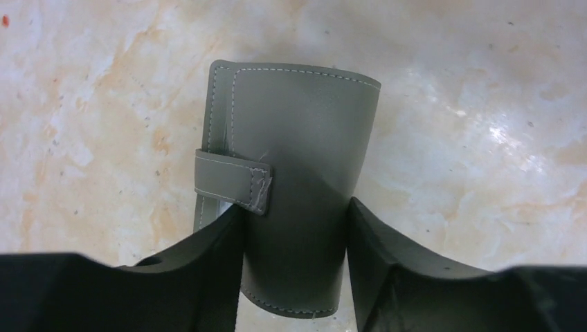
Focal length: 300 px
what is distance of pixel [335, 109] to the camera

about 11.3 cm

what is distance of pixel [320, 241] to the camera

about 12.4 cm

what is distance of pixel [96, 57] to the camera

about 17.5 cm

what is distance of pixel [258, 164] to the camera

about 11.7 cm

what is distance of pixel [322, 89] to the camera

about 11.0 cm

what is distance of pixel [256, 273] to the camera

about 12.8 cm

